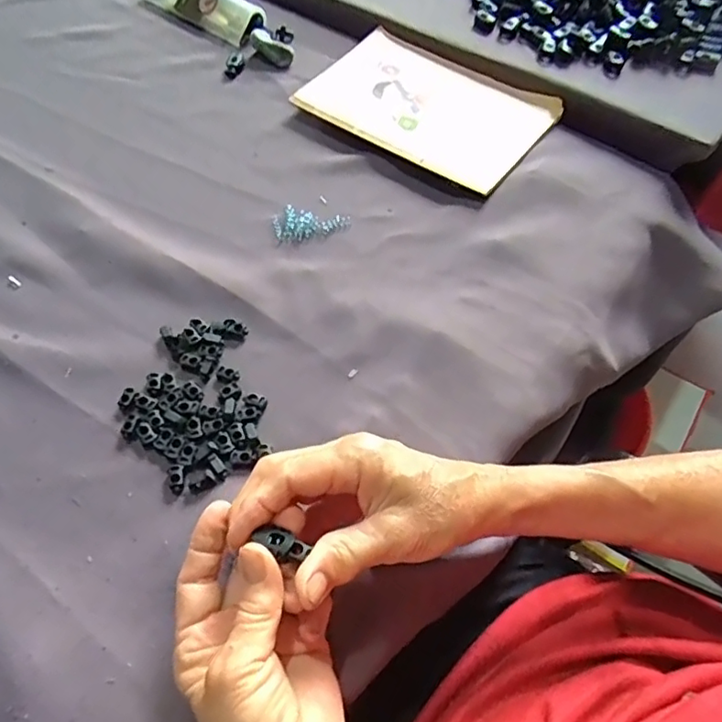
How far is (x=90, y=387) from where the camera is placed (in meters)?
0.38

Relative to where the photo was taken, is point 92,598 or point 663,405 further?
point 663,405

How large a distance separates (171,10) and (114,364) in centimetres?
45.4

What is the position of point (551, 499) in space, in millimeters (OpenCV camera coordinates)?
(98, 72, 295)

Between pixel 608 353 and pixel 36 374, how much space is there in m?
0.41

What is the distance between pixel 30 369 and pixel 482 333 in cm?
30.9

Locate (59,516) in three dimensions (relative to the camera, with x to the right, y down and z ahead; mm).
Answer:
(-178, 91, 336)

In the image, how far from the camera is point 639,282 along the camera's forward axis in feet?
1.52

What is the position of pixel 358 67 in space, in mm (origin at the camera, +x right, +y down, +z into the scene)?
(-2, -286, 557)

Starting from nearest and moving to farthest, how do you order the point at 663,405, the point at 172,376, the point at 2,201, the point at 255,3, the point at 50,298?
the point at 172,376
the point at 50,298
the point at 2,201
the point at 255,3
the point at 663,405

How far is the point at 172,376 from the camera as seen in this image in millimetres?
382

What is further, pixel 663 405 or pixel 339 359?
pixel 663 405

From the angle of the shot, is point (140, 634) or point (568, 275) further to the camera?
point (568, 275)

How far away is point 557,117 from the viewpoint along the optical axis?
1.700 feet

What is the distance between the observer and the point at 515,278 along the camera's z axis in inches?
16.85

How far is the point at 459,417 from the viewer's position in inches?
14.30

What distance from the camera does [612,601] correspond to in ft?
1.16

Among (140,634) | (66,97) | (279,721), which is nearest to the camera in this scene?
(279,721)

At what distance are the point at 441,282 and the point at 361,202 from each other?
10.7 centimetres

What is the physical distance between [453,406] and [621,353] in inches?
6.93

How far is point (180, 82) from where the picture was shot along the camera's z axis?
56.7cm

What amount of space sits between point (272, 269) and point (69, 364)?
15.7 centimetres

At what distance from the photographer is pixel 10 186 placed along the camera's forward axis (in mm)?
486
